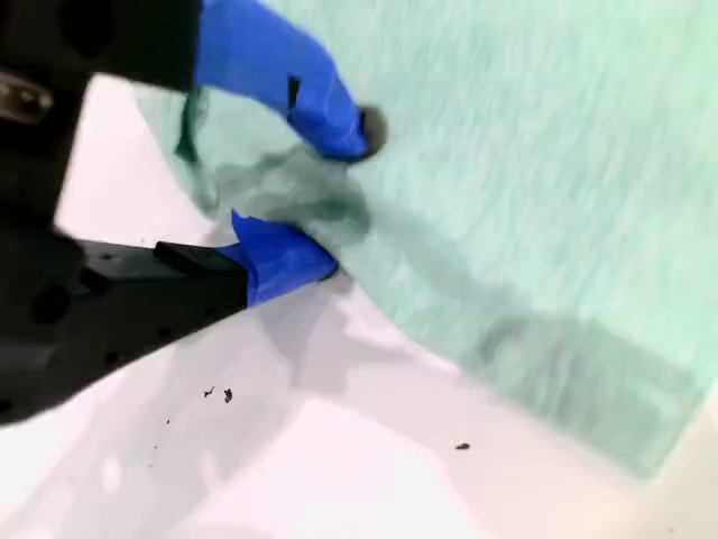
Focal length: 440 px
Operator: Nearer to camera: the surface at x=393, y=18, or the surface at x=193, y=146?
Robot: surface at x=393, y=18
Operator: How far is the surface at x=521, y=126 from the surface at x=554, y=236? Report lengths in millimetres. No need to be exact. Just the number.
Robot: 27
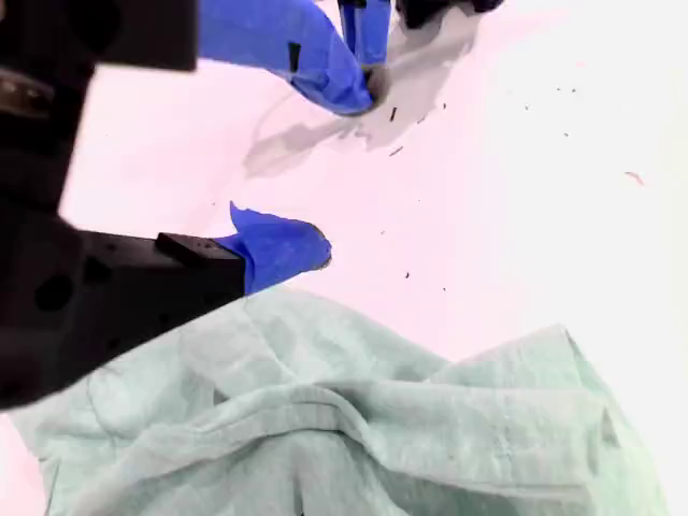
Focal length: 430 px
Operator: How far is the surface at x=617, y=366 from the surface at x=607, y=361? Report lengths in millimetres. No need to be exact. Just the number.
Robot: 3
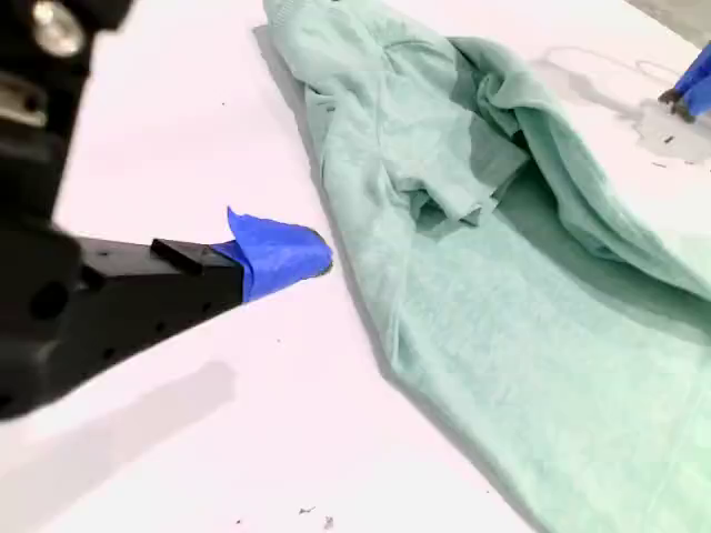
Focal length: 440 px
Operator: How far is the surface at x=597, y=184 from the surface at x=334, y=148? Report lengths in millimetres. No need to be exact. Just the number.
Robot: 99
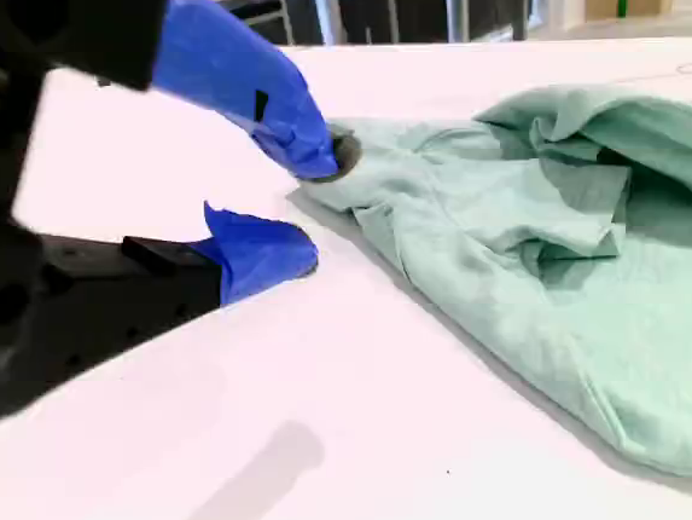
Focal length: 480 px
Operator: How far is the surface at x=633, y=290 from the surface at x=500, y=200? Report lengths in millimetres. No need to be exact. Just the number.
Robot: 59
